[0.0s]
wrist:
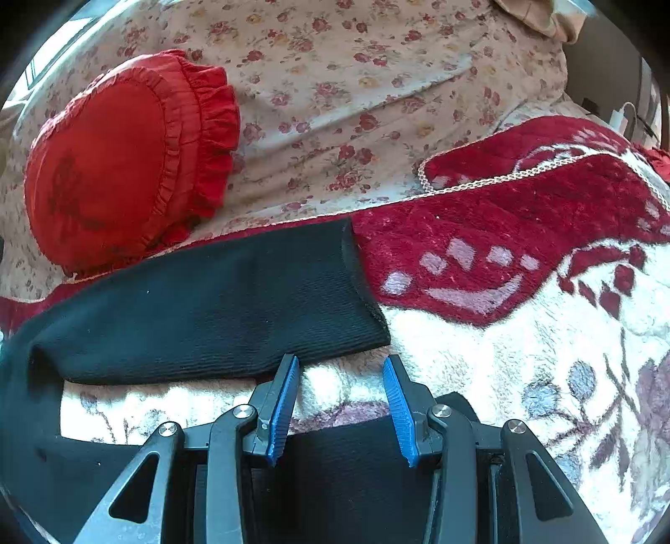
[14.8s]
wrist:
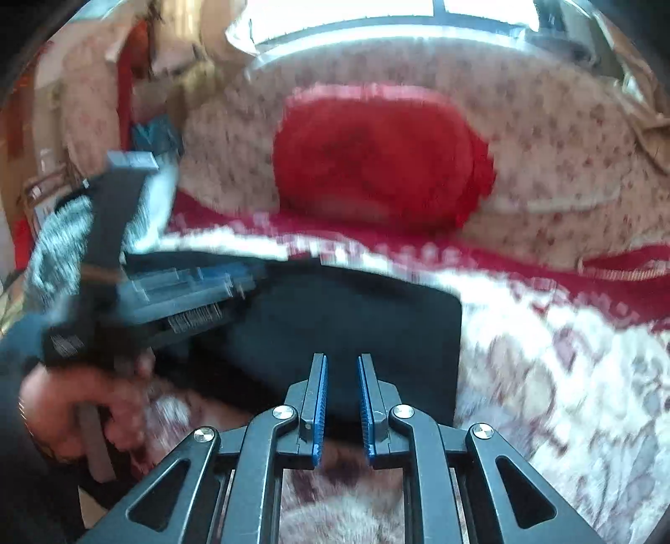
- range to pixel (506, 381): 140 mm
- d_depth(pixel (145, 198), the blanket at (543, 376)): 279 mm
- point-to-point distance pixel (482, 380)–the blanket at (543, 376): 57 mm
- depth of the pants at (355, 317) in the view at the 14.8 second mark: 173 mm
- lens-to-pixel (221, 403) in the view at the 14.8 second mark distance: 149 mm
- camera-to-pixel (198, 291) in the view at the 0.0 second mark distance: 152 mm
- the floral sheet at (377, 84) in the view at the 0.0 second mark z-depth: 263 mm
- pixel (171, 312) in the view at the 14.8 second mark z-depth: 110 mm
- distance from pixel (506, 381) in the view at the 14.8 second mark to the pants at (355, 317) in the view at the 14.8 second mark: 116 mm
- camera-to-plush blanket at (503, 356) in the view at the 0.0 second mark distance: 120 mm
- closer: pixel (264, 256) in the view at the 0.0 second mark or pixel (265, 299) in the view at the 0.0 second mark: pixel (265, 299) in the view at the 0.0 second mark
